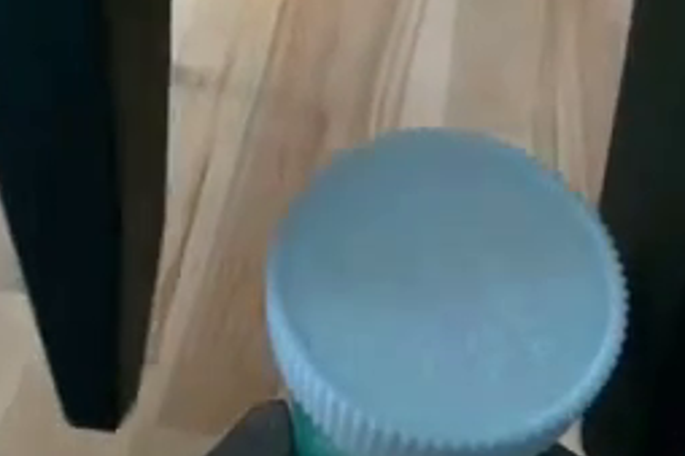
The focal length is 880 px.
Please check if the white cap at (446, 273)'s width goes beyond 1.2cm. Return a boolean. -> true
